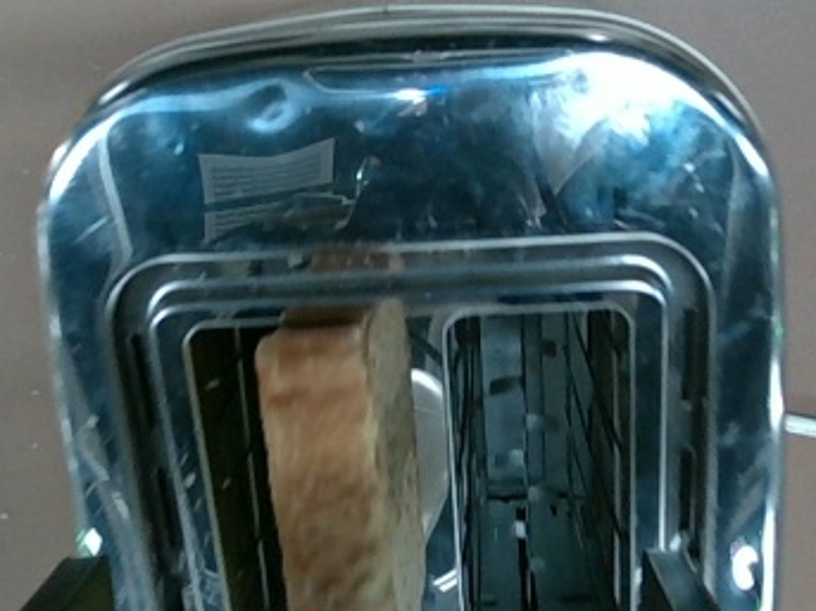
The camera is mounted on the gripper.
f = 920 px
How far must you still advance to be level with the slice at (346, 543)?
The axial distance from the jaws to the slice at (346, 543) is 0.8cm.
